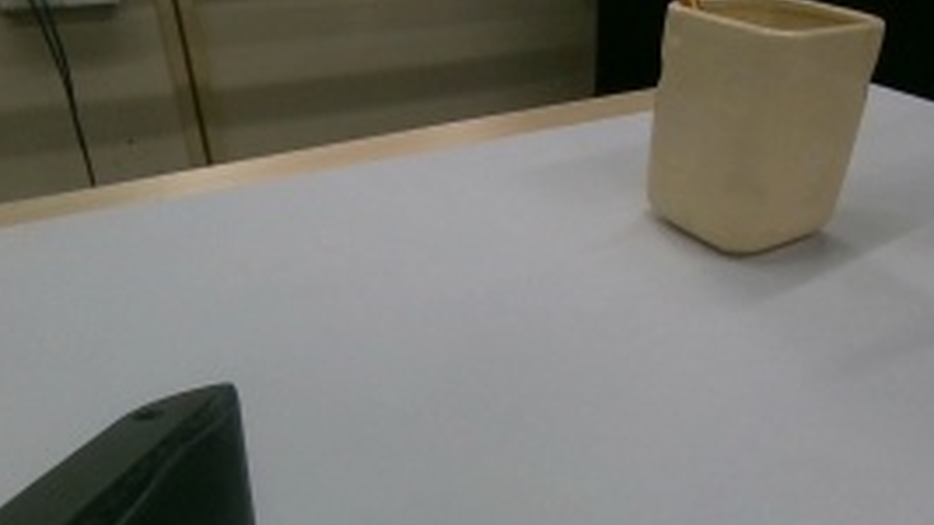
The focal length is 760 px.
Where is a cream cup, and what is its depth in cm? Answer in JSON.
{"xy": [760, 120], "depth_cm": 34.4}
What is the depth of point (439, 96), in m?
1.685
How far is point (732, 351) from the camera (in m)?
0.318
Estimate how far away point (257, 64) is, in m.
1.432
